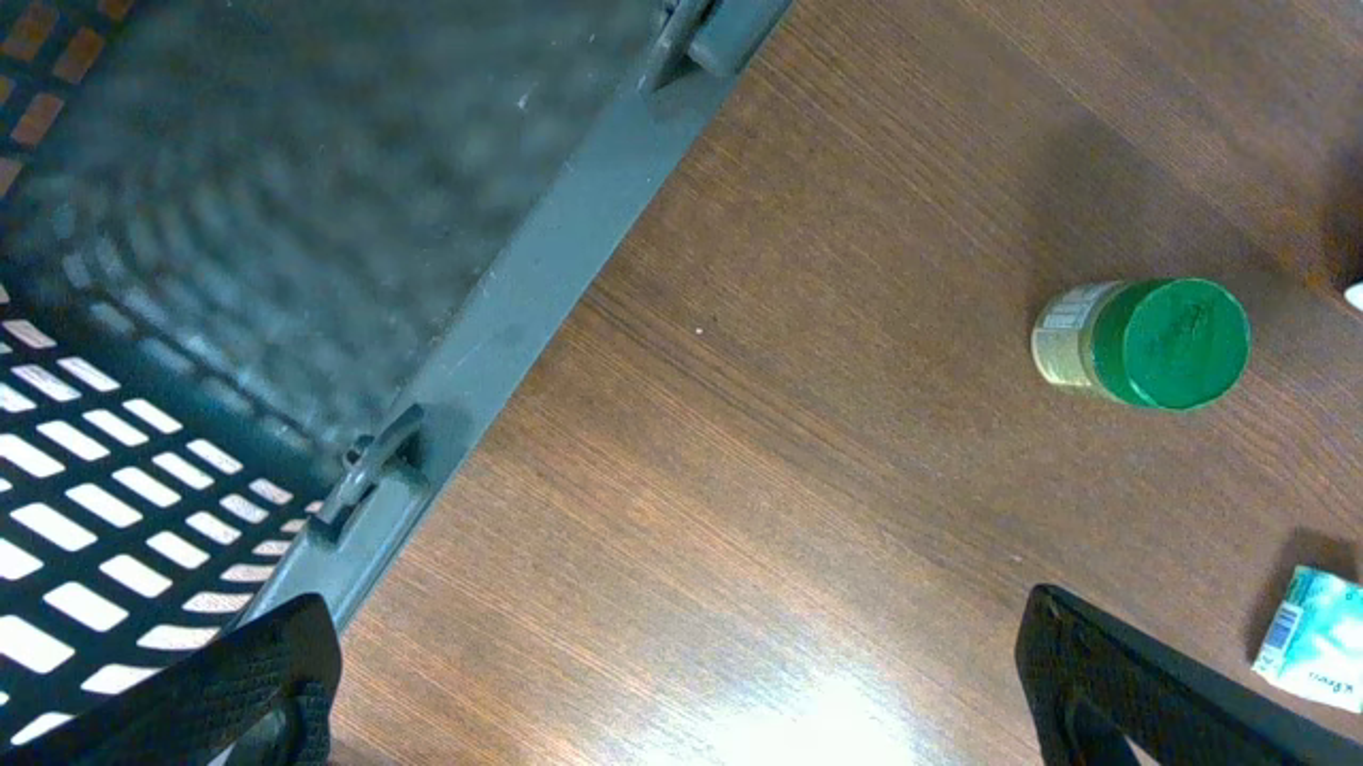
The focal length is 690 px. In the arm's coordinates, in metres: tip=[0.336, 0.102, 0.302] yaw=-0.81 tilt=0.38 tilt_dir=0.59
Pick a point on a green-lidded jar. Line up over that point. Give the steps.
Green-lidded jar: at (1138, 341)
Where the gripper would land: (645, 399)
Error right in the image ≈ 0.241 m
Error up in the image ≈ 0.037 m
Image right, in the arm's axes = (cos(yaw), sin(yaw)) = (cos(-0.81), sin(-0.81)) = (0.689, -0.724)
Image up, in the arm's axes = (-sin(yaw), cos(yaw)) = (0.724, 0.689)
Move = error right × image right + error up × image up = 0.241 × (0.689, -0.724) + 0.037 × (0.724, 0.689) = (0.193, -0.149) m
New position = tip + move = (0.336, 0.102) + (0.193, -0.149) = (0.529, -0.047) m
Distance to move = √(0.193² + (-0.149)²) = 0.244 m
Lined up to begin with (within 0.02 m)? 0.244 ≥ 0.02, so no
